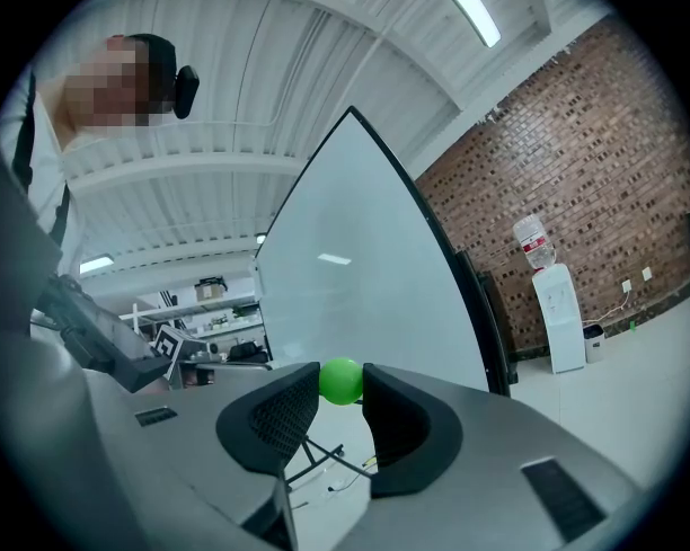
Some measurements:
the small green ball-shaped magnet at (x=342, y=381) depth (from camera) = 10 centimeters
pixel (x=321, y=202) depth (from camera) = 56 centimeters
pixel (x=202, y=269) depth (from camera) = 252 centimeters
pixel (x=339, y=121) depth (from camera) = 47 centimeters
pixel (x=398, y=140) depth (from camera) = 178 centimeters
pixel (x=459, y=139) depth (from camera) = 147 centimeters
